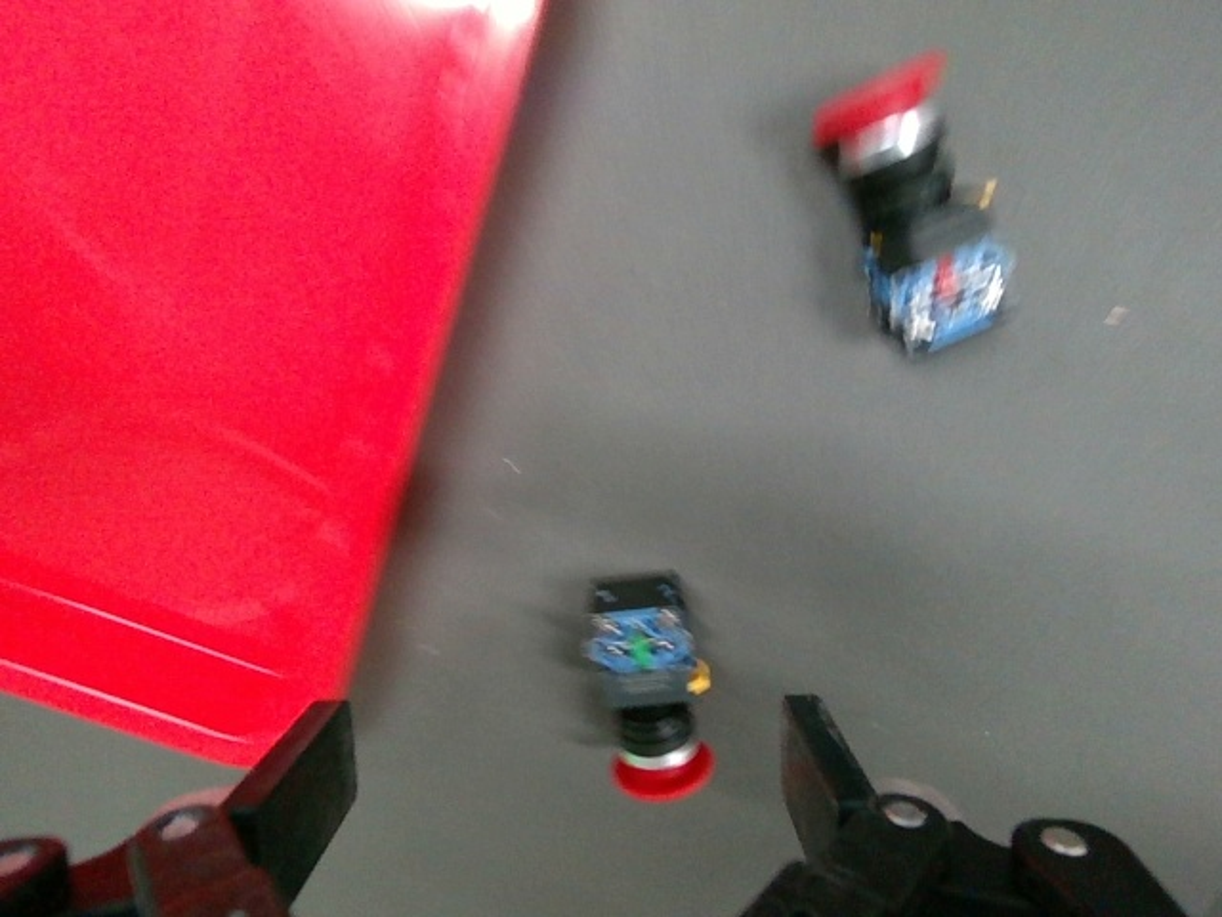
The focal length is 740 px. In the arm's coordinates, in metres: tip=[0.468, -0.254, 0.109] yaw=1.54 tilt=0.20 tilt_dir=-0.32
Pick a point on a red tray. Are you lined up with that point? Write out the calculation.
Red tray: at (243, 182)
Going straight down, the gripper lands at: (605, 553)
Error right in the image ≈ -0.115 m
Error up in the image ≈ 0.131 m
Image right, in the arm's axes = (cos(yaw), sin(yaw)) = (cos(1.54), sin(1.54)) = (0.031, 1.000)
Image up, in the arm's axes = (-sin(yaw), cos(yaw)) = (-1.000, 0.031)
Move = error right × image right + error up × image up = -0.115 × (0.031, 1.000) + 0.131 × (-1.000, 0.031) = (-0.135, -0.111) m
New position = tip + move = (0.468, -0.254) + (-0.135, -0.111) = (0.333, -0.365) m
Distance to move = √((-0.135)² + (-0.111)²) = 0.175 m
Lined up (within 0.02 m)? 0.175 ≥ 0.02, so no
